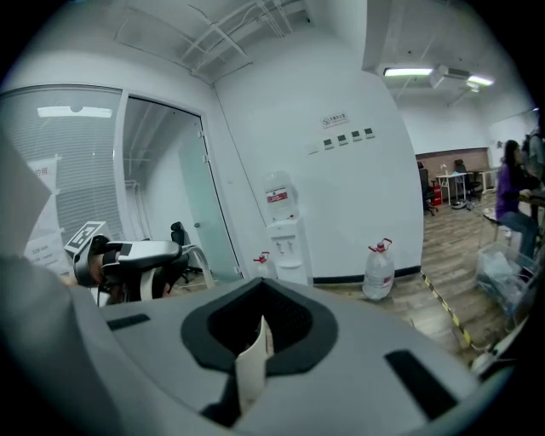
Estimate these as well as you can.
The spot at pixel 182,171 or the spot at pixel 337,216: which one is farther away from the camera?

The spot at pixel 182,171.

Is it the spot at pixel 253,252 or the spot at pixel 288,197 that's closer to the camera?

The spot at pixel 288,197.

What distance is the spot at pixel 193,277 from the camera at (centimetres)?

220.0 cm.

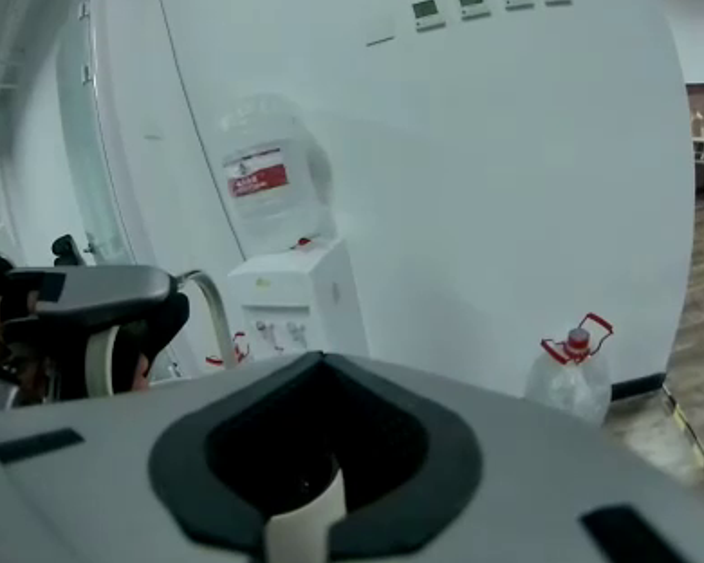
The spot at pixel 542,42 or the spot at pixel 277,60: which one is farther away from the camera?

The spot at pixel 277,60.

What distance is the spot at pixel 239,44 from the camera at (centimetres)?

67.3 cm.

